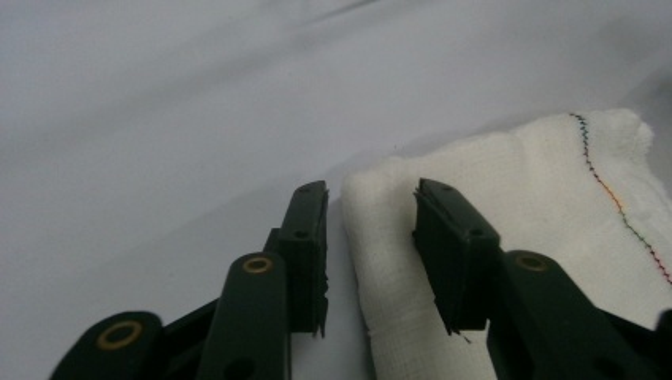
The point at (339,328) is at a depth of 10.5 centimetres.
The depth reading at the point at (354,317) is 10.8 centimetres.
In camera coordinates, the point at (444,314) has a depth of 7.7 centimetres.
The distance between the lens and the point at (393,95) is 15.1 centimetres.
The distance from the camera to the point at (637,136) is 13.2 centimetres.
